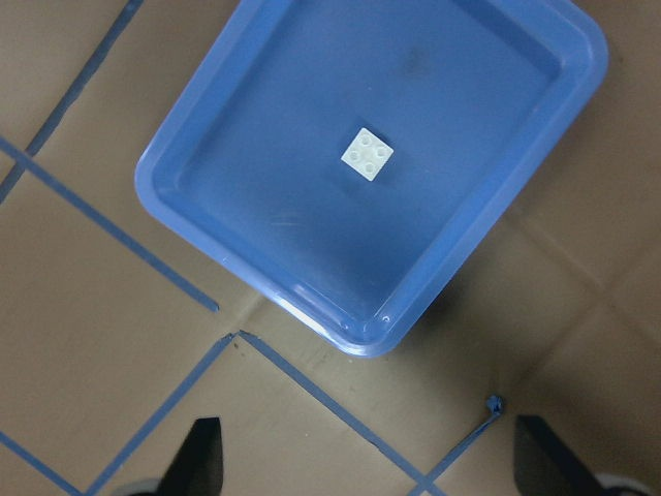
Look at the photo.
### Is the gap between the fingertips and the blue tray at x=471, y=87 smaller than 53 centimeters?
yes

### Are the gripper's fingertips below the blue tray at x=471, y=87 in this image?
yes

